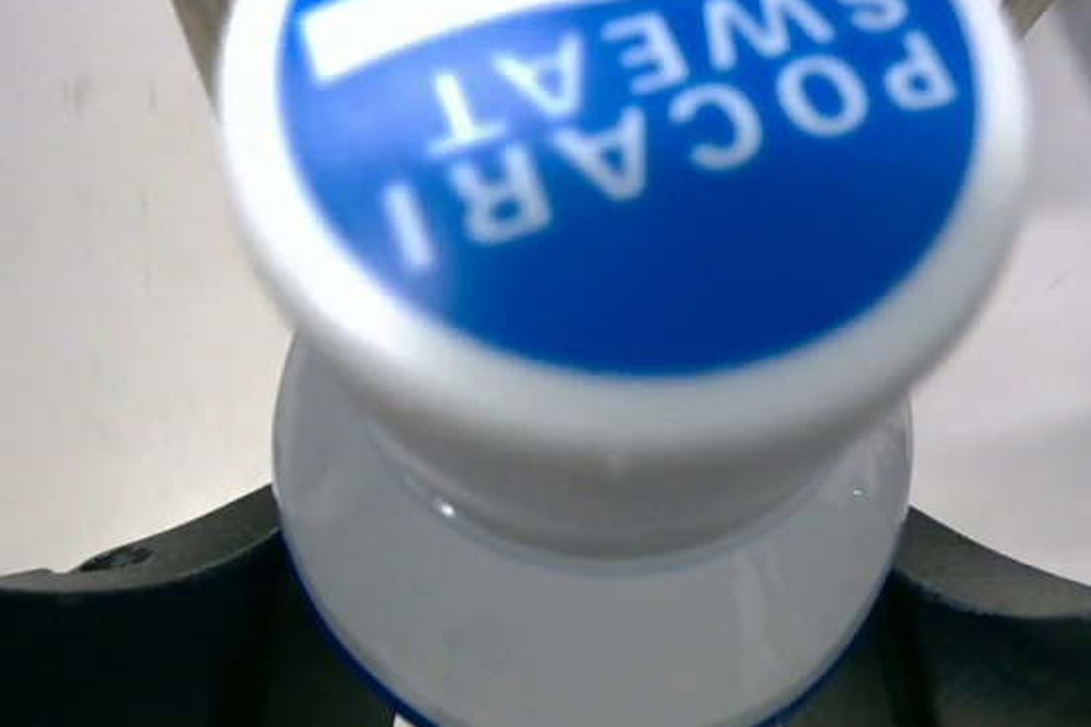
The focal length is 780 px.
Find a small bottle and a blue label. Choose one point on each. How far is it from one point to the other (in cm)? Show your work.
Small bottle: pixel (625, 155), depth ≈ 5.4 cm
Blue label: pixel (629, 115), depth ≈ 5.5 cm
Difference in the image plane ≈ 0.3 cm
Depth difference = 5.5 - 5.4 = 0.1 cm
Total distance = √(difference in the image plane² + depth difference²) = √(0.3² + 0.1²) = 0.3 cm
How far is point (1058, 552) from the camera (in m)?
0.530
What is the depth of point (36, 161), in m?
0.515
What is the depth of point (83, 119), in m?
0.534
